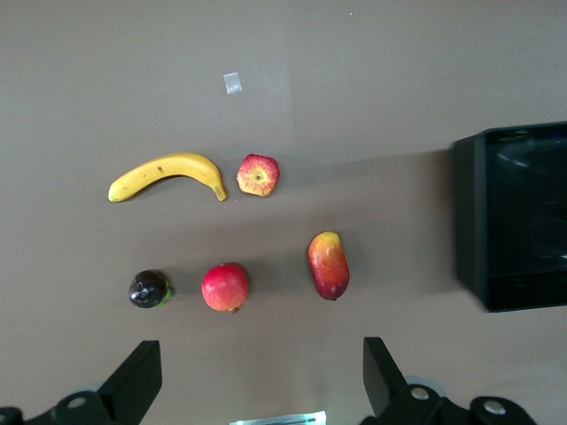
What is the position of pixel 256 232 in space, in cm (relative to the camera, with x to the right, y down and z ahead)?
(-5.2, 2.8, 60.5)

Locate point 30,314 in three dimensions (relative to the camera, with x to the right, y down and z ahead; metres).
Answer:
(-0.462, 0.178, 0.614)

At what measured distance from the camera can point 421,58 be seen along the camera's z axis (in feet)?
1.827

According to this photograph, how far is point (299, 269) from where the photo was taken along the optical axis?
625mm

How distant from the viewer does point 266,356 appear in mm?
661

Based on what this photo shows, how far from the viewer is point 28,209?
0.573 meters

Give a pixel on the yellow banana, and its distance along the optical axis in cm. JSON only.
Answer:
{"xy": [168, 173], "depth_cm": 54.0}

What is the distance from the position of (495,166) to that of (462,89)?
0.145m

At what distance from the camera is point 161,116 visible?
55.3cm

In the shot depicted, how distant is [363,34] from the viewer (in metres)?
0.544

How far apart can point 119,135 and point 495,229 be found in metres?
0.679

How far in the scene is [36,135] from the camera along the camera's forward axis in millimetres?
548

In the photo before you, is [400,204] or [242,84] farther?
[400,204]

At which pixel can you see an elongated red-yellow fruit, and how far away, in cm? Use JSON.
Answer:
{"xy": [329, 265], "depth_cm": 57.4}

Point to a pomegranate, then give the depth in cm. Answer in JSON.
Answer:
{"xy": [224, 287], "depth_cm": 56.0}

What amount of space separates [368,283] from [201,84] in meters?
0.453

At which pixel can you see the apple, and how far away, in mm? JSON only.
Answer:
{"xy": [258, 174], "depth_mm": 524}

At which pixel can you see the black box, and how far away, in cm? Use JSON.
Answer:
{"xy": [469, 221], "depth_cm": 57.3}

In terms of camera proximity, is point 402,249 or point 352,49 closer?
point 352,49

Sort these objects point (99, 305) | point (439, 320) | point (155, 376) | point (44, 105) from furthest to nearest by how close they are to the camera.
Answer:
point (439, 320)
point (99, 305)
point (44, 105)
point (155, 376)

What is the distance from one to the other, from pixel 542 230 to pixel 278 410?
612 mm

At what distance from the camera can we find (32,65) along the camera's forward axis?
525 mm

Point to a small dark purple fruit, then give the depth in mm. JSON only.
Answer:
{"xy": [149, 289], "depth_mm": 566}
